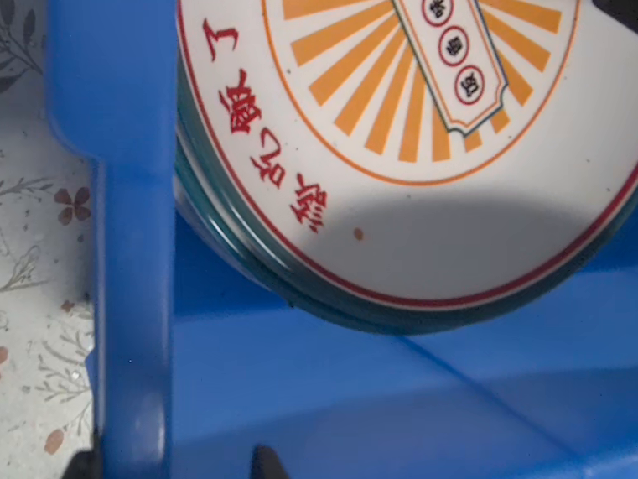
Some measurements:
Which object, point <362, 466> or point <360, 105>, has more distance to the camera?
point <360, 105>
Given point <598, 333> and point <290, 404>, return the one farther from the camera.
point <598, 333>
Estimate the distance from the camera to point <287, 439>. In cm, please. Roughly is fine. Spell it out.
fourteen centimetres
10 centimetres — is point <455, 62> closer than that to the camera?
no
